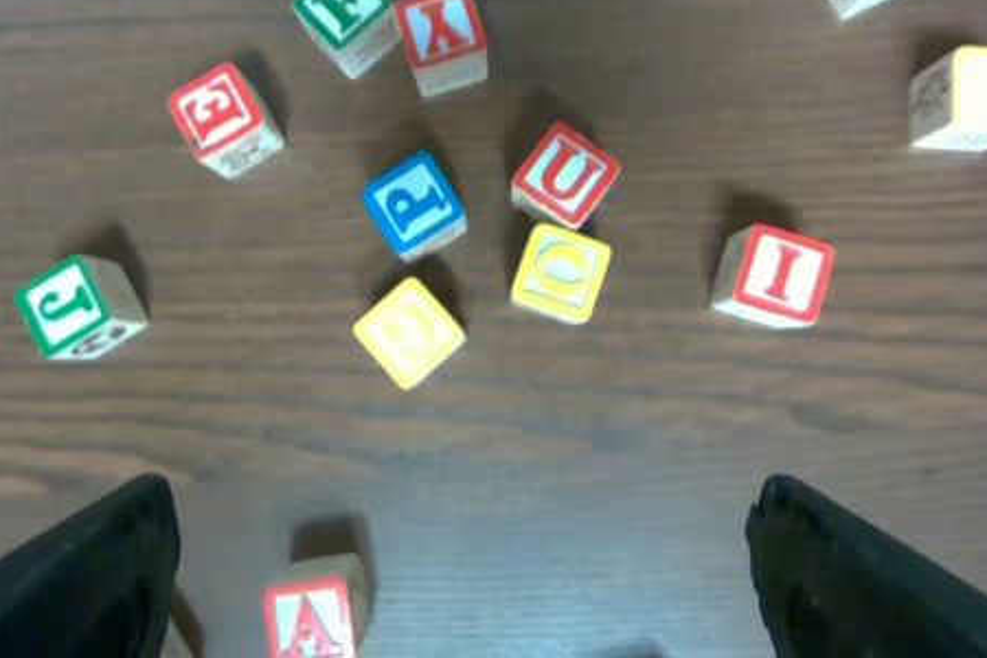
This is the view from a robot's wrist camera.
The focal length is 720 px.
<question>The yellow cube near <411, 332> is the target. Which way does the block near <80, 305> have to move in the image to reach it, right or left?</question>
<answer>right</answer>
<question>Does pushing the gripper 90 mm ahead make its fingertips undershoot the block near <80, 305>?</question>
<answer>yes</answer>
